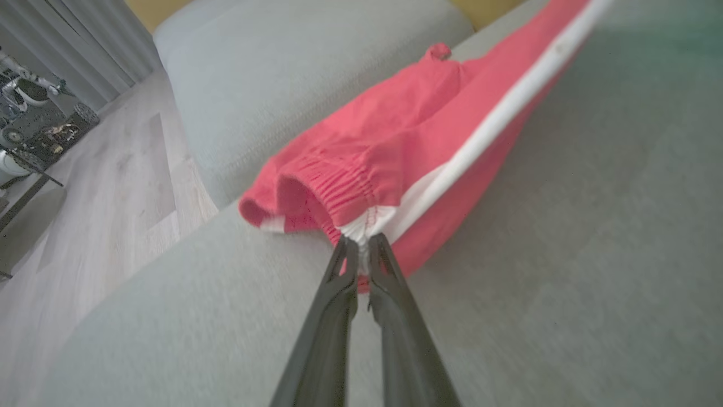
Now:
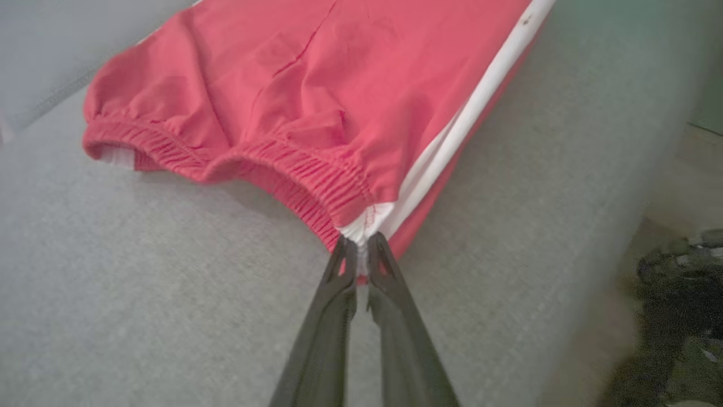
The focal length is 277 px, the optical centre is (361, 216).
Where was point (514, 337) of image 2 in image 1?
out of view
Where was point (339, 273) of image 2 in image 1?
on the gripper
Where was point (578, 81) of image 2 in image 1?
out of view
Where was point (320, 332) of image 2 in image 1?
on the gripper
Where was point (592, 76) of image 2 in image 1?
out of view
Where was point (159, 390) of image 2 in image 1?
out of view
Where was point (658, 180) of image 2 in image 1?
out of view
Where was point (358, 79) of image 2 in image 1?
out of view
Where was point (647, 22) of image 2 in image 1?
out of view
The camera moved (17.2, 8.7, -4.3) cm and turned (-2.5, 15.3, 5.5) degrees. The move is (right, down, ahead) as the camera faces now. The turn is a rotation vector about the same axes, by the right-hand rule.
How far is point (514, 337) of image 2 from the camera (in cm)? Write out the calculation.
Same point in image 1: out of view, so can't triangulate
Depth ≈ 12.4 cm
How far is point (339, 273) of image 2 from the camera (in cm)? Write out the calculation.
Same point in image 1: it moves with the camera, so can't triangulate
Depth ≈ 8.4 cm
